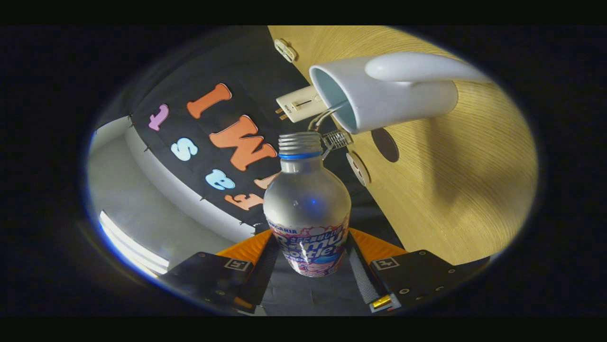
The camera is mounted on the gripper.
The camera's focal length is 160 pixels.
[request] Is the point at (x=255, y=177) or the point at (x=215, y=133) the nearer one?
[reply] The point at (x=215, y=133)
[request] Is the point at (x=288, y=223) or the point at (x=192, y=193) the nearer one?
[reply] The point at (x=288, y=223)
[request] Is the point at (x=176, y=186) or the point at (x=391, y=263) the nearer one?
[reply] The point at (x=391, y=263)
[request] What distance is the point at (x=258, y=191) from the camera at?
[reply] Around 117.8cm
[request] Give me the direct distance from the point at (x=288, y=223) to the point at (x=176, y=186).
[reply] Around 166.0cm
[request] what's the real distance the point at (x=391, y=263) to the point at (x=258, y=191)
[reply] Around 119.6cm
